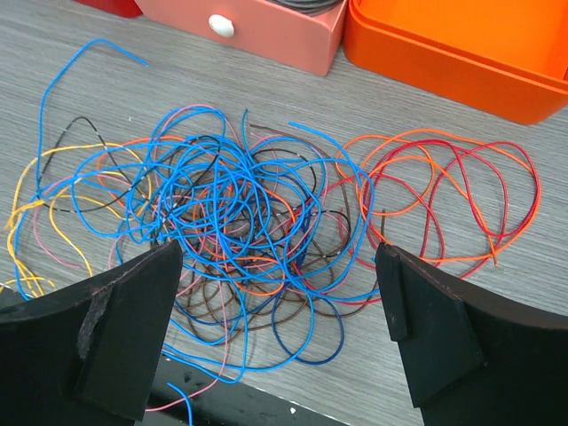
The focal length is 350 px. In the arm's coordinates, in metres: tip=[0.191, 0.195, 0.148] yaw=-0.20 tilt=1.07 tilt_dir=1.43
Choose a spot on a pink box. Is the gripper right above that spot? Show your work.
Pink box: pixel (264, 28)
Where the gripper would land: (298, 266)
Gap right in the image ≈ -0.024 m
Gap up in the image ≈ 0.182 m
Image right, in the arm's axes = (cos(yaw), sin(yaw)) = (cos(-0.20), sin(-0.20)) = (0.980, -0.199)
Image up, in the arm's axes = (-sin(yaw), cos(yaw)) = (0.199, 0.980)
Move = gap right × image right + gap up × image up = -0.024 × (0.980, -0.199) + 0.182 × (0.199, 0.980) = (0.013, 0.183) m
New position = tip + move = (0.191, 0.195) + (0.013, 0.183) = (0.204, 0.378) m
Length of the move = √(0.013² + 0.183²) = 0.183 m
Lined up (within 0.02 m)? 0.183 ≥ 0.02, so no
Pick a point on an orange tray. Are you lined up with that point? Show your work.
Orange tray: pixel (472, 57)
Where the gripper would land: (298, 266)
Gap right in the image ≈ 0.124 m
Gap up in the image ≈ 0.143 m
Image right, in the arm's axes = (cos(yaw), sin(yaw)) = (cos(-0.20), sin(-0.20)) = (0.980, -0.199)
Image up, in the arm's axes = (-sin(yaw), cos(yaw)) = (0.199, 0.980)
Move = gap right × image right + gap up × image up = 0.124 × (0.980, -0.199) + 0.143 × (0.199, 0.980) = (0.150, 0.115) m
New position = tip + move = (0.191, 0.195) + (0.150, 0.115) = (0.341, 0.310) m
Length of the move = √(0.150² + 0.115²) = 0.189 m
Lined up (within 0.02 m)? 0.189 ≥ 0.02, so no
